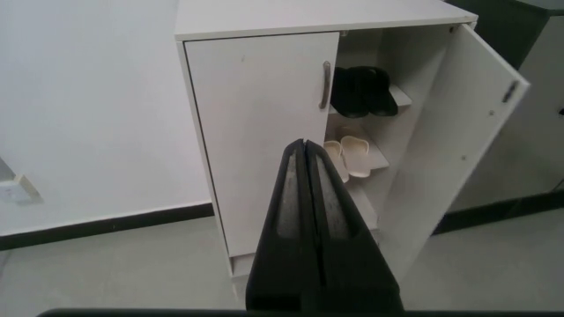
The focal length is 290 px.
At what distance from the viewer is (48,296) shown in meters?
1.019

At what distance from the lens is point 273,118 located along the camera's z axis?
0.620 meters

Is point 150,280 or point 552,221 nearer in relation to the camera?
point 150,280

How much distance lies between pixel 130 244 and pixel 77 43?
76.8cm

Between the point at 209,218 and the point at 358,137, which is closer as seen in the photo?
the point at 358,137

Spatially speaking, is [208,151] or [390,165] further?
[390,165]

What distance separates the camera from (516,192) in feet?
3.838

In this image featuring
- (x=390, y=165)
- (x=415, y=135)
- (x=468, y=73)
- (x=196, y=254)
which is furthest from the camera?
(x=196, y=254)

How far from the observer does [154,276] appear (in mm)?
1076

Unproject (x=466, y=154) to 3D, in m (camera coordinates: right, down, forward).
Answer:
(0.412, -0.017, 0.634)

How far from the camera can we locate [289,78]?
56.6 cm

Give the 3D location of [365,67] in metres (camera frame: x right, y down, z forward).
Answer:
(0.250, -0.281, 0.851)

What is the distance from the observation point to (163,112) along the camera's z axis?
89.8 cm

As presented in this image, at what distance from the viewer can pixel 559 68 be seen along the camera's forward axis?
755 mm

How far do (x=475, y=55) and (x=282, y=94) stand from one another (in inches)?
15.47

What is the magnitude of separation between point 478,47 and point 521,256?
1070 mm

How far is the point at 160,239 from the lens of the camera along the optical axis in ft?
3.857

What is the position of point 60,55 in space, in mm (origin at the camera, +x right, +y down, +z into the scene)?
(-567, -276, 738)

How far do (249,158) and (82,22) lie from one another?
1.753 ft

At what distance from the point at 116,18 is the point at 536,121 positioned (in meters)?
1.234

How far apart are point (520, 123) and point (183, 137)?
41.83 inches

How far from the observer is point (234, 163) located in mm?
679

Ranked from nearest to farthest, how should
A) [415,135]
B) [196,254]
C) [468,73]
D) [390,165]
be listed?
1. [468,73]
2. [415,135]
3. [390,165]
4. [196,254]
